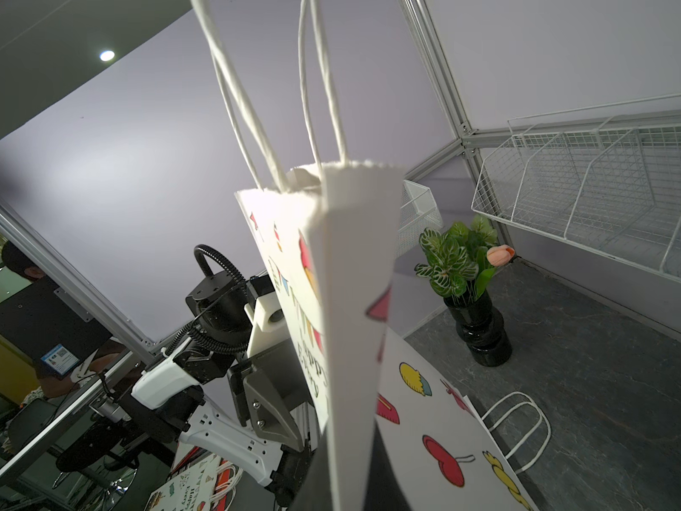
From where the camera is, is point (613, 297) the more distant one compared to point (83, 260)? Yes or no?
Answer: no
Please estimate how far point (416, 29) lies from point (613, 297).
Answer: about 72.1 cm
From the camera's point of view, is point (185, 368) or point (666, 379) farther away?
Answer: point (666, 379)
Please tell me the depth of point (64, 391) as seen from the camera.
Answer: about 80.5 cm
